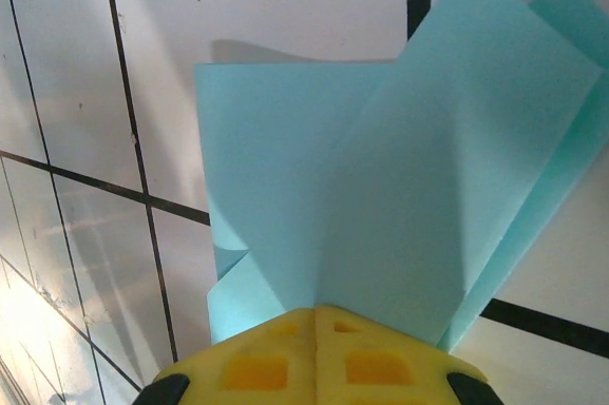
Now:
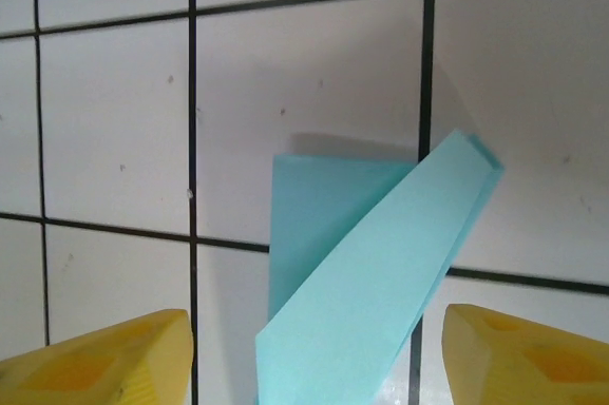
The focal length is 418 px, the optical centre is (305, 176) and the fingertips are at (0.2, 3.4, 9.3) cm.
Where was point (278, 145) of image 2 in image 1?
[198, 50]
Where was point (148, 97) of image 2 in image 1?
[79, 6]
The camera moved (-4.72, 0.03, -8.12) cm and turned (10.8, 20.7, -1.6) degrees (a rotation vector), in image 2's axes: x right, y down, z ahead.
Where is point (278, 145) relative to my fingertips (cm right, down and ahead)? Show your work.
Same point in image 1: (198, 50)
Lens distortion: small
Without the rotation = (198, 50) rotated by (-10.8, -20.7, 1.6) degrees = (24, 113)
Parallax in x = 24 - 278 = -254 px
Pixels from centre = 24 - 305 = -281 px
Depth = (focal length × move right - pixels from centre × move ahead) / parallax = (418 × (-4.72) - (-281) × (-8.12)) / (-254) = (-1972.96 - 2281.72) / (-254) = -4254.68 / (-254) = 16.8 cm
Right of the camera = (x - centre x) × depth / focal length = (278 - 305) × 16.8 / 418 = -1.1 cm
Down from the camera = (y - centre y) × depth / focal length = (145 - 176) × 16.8 / 418 = -1.2 cm
From the fingertips = (right, down, depth) - fingertips = (-1.1, -1.2, 16.8) - (0.2, 3.4, 9.3) = (-1.3, -4.6, 7.5) cm
Between the fingers? no
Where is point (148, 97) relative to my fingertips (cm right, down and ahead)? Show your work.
Same point in image 1: (79, 6)
Lens distortion: small
Without the rotation = (79, 6) rotated by (-10.8, -20.7, 1.6) degrees = (-142, 44)
Parallax in x = -142 - 148 = -290 px
Pixels from centre = -142 - 305 = -447 px
Depth = (focal length × move right - pixels from centre × move ahead) / parallax = (418 × (-4.72) - (-447) × (-8.12)) / (-290) = (-1972.96 - 3629.64) / (-290) = -5602.6 / (-290) = 19.3 cm
Right of the camera = (x - centre x) × depth / focal length = (148 - 305) × 19.3 / 418 = -7.2 cm
Down from the camera = (y - centre y) × depth / focal length = (97 - 176) × 19.3 / 418 = -3.6 cm
From the fingertips = (right, down, depth) - fingertips = (-7.2, -3.6, 19.3) - (0.2, 3.4, 9.3) = (-7.4, -7.0, 10.0) cm
Between the fingers? no
